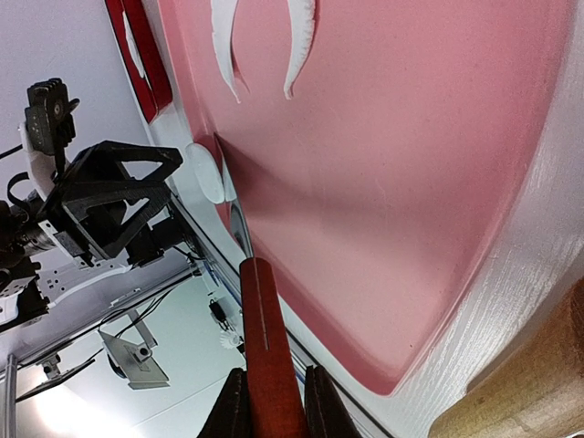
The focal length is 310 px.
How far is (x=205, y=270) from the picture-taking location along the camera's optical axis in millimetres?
752

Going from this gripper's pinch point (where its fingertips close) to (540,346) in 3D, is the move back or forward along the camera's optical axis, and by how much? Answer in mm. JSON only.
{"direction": "back", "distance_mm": 47}

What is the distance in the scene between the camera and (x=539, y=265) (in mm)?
60

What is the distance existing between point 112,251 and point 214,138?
0.393 ft

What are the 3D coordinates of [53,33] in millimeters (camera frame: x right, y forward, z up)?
(-515, 479, 414)

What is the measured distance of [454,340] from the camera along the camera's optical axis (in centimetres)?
10.2

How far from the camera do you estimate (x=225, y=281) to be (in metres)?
0.50

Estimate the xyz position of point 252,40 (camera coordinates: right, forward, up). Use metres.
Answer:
(-0.014, 0.120, 0.077)

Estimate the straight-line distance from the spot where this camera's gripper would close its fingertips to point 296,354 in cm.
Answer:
26.8

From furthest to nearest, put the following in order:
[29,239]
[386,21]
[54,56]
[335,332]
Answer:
[54,56], [29,239], [335,332], [386,21]

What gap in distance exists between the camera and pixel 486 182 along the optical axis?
0.210 feet

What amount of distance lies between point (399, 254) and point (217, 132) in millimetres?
160

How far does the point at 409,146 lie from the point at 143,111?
1.407 ft

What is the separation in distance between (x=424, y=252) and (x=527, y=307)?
38 millimetres

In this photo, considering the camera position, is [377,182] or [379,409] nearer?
[377,182]

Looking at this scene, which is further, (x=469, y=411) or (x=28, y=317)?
(x=28, y=317)

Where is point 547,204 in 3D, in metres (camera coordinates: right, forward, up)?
(0.059, 0.053, 0.003)

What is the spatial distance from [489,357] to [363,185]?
7.8 centimetres

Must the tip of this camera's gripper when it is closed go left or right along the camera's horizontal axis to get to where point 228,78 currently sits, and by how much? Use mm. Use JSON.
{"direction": "left", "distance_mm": 31}

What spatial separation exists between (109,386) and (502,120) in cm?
179.9

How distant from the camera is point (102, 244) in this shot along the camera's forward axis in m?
0.21

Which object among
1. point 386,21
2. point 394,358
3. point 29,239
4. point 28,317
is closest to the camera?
point 386,21

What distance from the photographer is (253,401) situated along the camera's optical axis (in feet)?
0.24

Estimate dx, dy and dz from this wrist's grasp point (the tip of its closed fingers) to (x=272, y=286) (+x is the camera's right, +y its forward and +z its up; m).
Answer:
(-0.007, 0.027, 0.025)

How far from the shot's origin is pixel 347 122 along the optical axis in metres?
0.10

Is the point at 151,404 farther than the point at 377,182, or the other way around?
the point at 151,404

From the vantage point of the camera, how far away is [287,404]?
7.2cm
